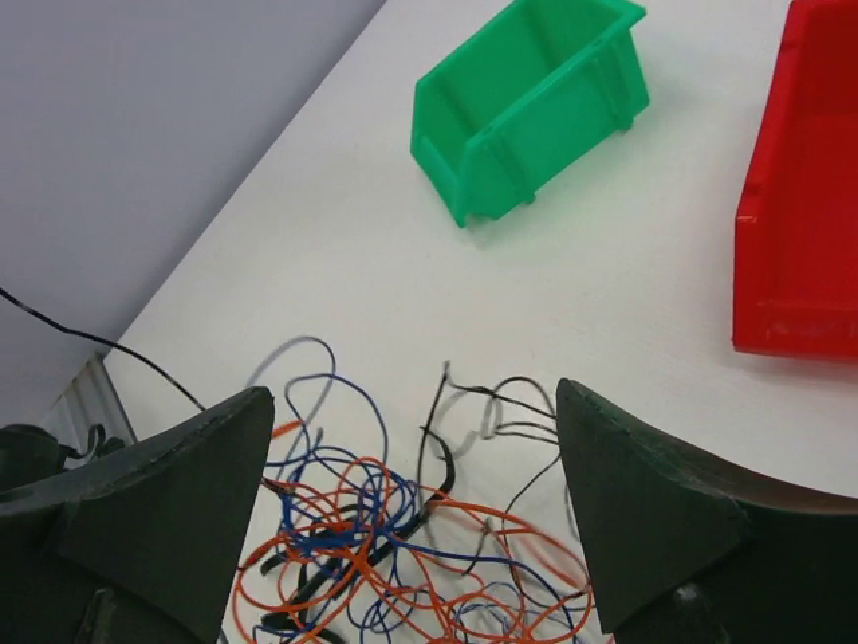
[request] The boxy green bin at (546, 81) doesn't move. Which way, right or left, does the glossy red plastic bin at (797, 218) need to travel in the image to reach it?
[reply] left
[request] Image-space vertical direction needed to move the boxy green bin at (546, 81) onto the glossy red plastic bin at (797, 218): up or down?
[reply] down
